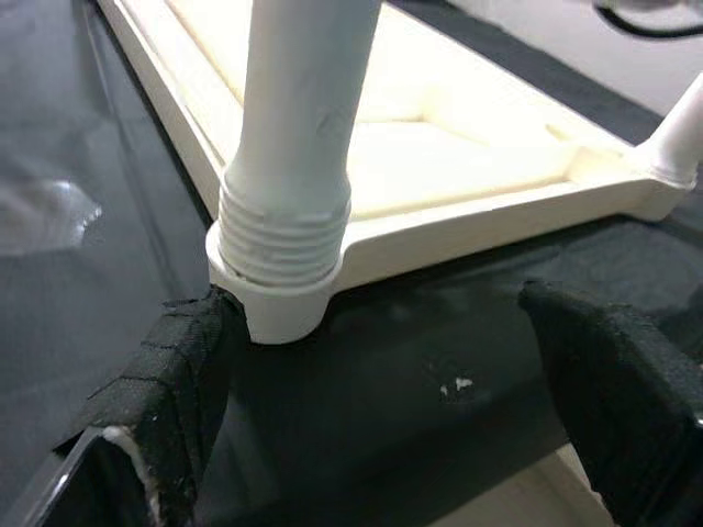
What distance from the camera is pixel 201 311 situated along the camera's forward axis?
3.34 inches

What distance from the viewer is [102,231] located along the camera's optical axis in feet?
0.665

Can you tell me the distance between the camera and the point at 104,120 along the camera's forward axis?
26.9cm

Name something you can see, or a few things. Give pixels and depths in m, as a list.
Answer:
- corner socket (276,298): 0.155 m

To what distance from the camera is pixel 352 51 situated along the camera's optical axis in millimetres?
106

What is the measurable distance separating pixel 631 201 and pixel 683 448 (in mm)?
311

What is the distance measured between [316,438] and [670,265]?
0.890 feet

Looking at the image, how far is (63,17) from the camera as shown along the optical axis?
359mm

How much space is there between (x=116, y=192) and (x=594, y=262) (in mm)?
277

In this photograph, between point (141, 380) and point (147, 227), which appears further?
point (147, 227)

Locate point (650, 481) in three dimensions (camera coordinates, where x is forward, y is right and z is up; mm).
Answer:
(65, 43, -32)

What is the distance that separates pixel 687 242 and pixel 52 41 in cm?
49.0

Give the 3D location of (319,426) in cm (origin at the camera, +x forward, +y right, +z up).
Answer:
(15.7, -1.3, -5.7)

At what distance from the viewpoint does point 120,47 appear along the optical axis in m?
0.343

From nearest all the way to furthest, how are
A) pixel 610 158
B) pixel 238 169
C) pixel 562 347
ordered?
pixel 562 347, pixel 238 169, pixel 610 158

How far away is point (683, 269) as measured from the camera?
297 millimetres

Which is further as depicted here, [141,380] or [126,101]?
[126,101]

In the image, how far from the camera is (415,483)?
0.163m
